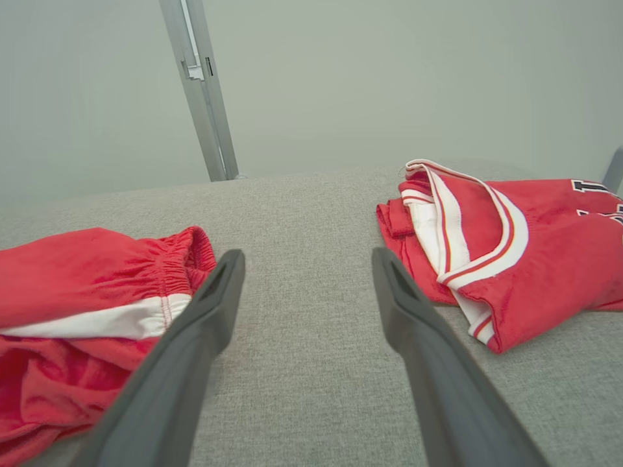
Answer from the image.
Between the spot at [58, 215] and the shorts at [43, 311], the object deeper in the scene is the spot at [58, 215].
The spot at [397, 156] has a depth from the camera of 740 millimetres.
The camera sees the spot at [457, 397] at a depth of 63 millimetres.
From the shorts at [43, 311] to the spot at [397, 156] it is 706 millimetres.
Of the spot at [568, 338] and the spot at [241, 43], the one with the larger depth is the spot at [241, 43].
